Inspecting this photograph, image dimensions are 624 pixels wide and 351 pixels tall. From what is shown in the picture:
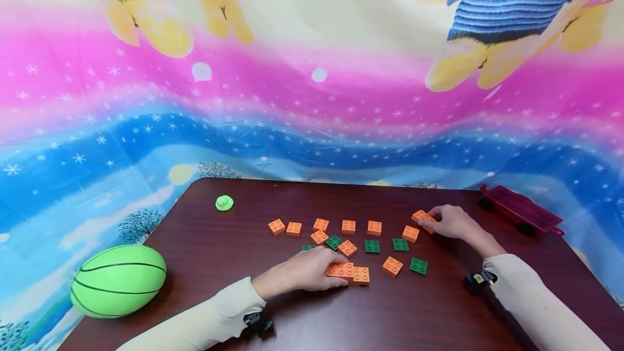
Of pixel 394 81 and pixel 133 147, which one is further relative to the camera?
pixel 133 147

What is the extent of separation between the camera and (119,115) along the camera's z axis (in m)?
0.513

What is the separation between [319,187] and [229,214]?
0.901 feet

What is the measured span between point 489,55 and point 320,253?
1.526 feet

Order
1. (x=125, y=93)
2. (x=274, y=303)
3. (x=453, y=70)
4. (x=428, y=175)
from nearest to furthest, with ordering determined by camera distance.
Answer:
(x=453, y=70), (x=274, y=303), (x=125, y=93), (x=428, y=175)

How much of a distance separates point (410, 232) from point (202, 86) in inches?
23.41

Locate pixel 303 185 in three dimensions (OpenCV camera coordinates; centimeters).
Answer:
(-4.2, 3.6, 72.9)

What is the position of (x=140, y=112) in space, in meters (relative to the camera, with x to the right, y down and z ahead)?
(-0.418, -0.167, 0.553)

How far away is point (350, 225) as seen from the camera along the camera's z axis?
57.4 centimetres

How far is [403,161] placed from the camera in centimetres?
63.0

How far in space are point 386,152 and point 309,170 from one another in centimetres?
21.4

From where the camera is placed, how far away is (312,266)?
15.91 inches

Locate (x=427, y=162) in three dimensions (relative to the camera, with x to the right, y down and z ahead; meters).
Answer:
(0.308, -0.040, 0.649)

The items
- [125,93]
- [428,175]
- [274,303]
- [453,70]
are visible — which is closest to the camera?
[453,70]

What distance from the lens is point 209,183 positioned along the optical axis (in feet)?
2.464

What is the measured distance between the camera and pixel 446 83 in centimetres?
41.0

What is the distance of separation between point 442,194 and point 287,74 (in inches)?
22.63

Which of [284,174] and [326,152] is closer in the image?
[326,152]

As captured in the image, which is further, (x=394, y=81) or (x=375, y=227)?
(x=375, y=227)

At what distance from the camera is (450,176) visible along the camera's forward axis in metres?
0.674

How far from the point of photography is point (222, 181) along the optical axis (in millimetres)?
760

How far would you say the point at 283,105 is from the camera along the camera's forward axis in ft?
1.658

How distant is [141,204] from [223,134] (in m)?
0.279
